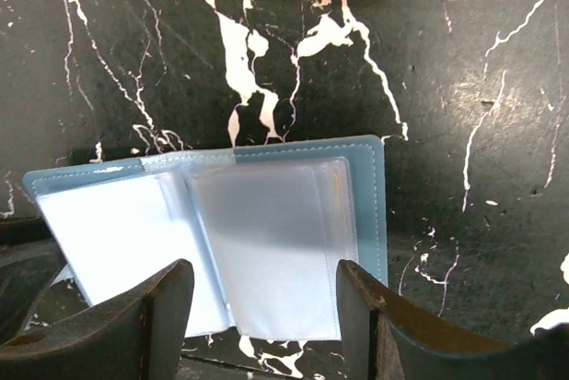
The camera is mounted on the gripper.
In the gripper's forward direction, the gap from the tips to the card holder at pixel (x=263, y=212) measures 26 millimeters.
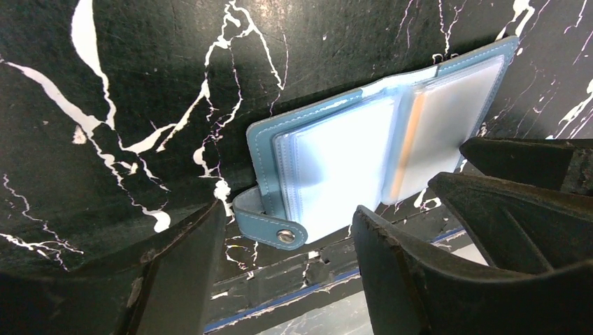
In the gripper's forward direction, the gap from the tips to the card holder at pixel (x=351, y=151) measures 28 millimeters.
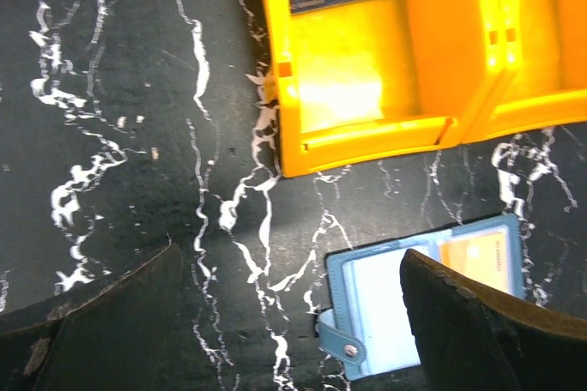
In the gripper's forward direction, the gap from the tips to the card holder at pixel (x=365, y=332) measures 26 millimeters.
